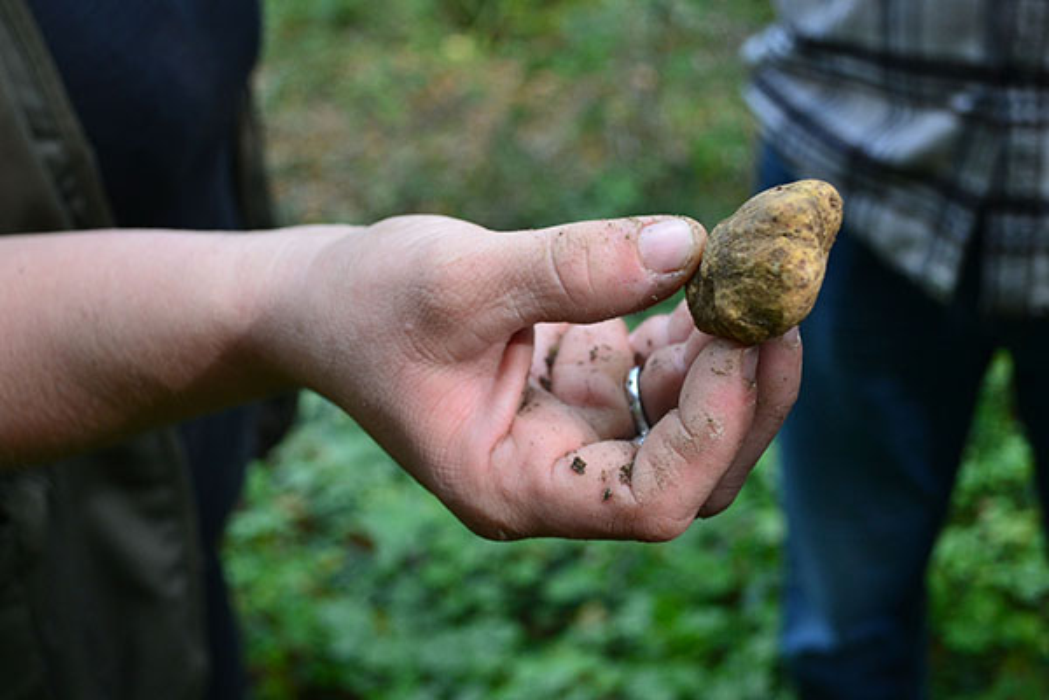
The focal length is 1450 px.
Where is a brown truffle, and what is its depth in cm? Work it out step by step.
Pixel: (766, 263)
Opposite edges: (710, 333), (827, 184)
Size in pixels = sqrt((827 - 710)**2 + (333 - 184)**2) = 189 px
True size ~ 4.8 cm
Depth = focal length * true size / size in pixels = 1450 * 4.8 / 189 = 36.8 cm
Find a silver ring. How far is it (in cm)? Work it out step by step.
Pixel: (637, 403)
Opposite edges: (632, 368), (640, 443)
Size in pixels = sqrt((640 - 632)**2 + (443 - 368)**2) = 75 px
True size ~ 2.0 cm
Depth = focal length * true size / size in pixels = 1450 * 2.0 / 75 = 38.7 cm
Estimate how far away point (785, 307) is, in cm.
35.9
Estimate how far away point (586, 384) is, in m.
0.40
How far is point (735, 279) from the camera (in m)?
0.36
